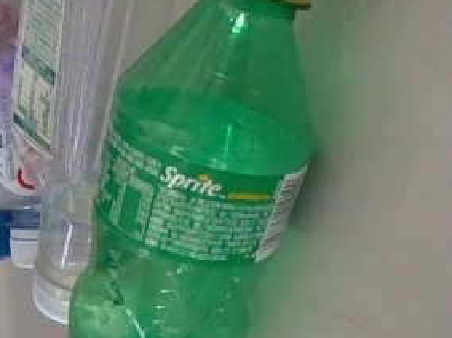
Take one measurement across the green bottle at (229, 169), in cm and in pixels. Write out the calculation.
True size ~ 5.8 cm
Opposite edges: (104, 142), (302, 185)
Apparent size = sqrt((302 - 104)**2 + (185 - 142)**2) = 203 px
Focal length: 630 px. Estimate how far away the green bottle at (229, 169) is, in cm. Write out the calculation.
Depth = focal length * true size / apparent size = 630 * 5.8 / 203 = 18.0 cm
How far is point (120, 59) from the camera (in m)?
0.194
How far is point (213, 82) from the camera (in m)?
0.165
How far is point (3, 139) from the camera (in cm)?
26.2
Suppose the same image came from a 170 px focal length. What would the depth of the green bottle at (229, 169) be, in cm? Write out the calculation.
Depth = focal length * true size / apparent size = 170 * 5.8 / 203 = 4.9 cm
